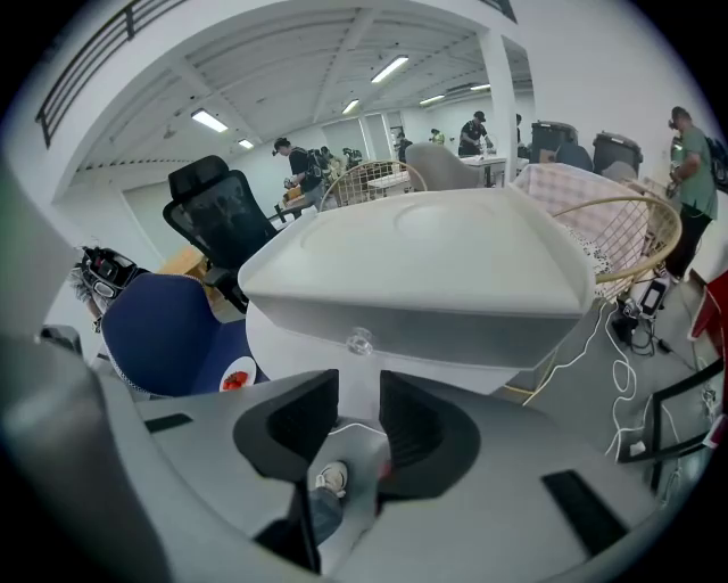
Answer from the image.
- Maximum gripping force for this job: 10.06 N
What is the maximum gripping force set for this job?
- The maximum gripping force is set to 10.06 N.
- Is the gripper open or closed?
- The gripper is open, with a gap between its two black fingers.
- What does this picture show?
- A fisheye view from a gripper shows a large white bin on a round white table in a big white room, with chairs, cables and several people around it.
- Compare the depth of pixel column 329, row 223 and pixel column 291, row 314; which is closer to the camera? Answer in JSON.
- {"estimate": "pixel column 291, row 314"}
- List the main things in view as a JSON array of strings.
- ["gripper fingers", "large white bin", "round white table", "blue chair", "black mesh office chair", "white plate with red items", "basket with checked lining", "white cables", "people", "ceiling lights"]
- Tell me how far into the scene pixel column 313, row 336 sits, measured from the camera. (Unit: centimetres) Answer in JSON.
- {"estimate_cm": 14}
- Give the depth of the spot at column 361, row 341 relative to the camera. (Unit: centimetres) Answer in JSON.
- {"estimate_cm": 11}
